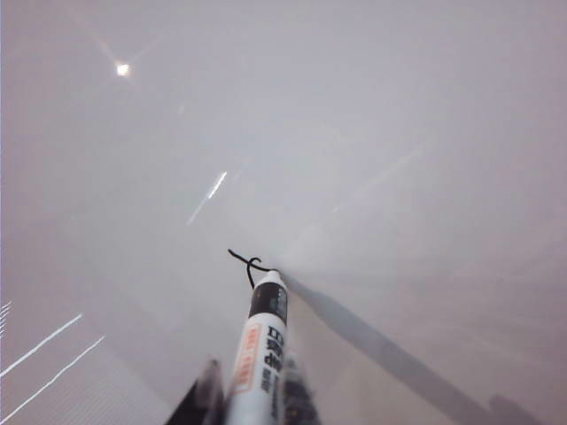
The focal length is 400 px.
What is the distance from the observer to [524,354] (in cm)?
15.4

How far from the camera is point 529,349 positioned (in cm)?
15.3
